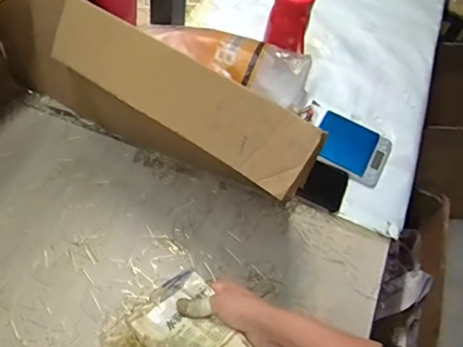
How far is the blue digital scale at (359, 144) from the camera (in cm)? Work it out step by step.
Opposite edges: (318, 123), (388, 157)
Physical size ≈ 13.1 cm
Size in the image = sqrt((388 - 318)^2 + (157 - 123)^2) = 78 px
Focal length ≈ 470 px
Depth = focal length * physical size / size in the image = 470 * 13.1 / 78 = 78.9 cm
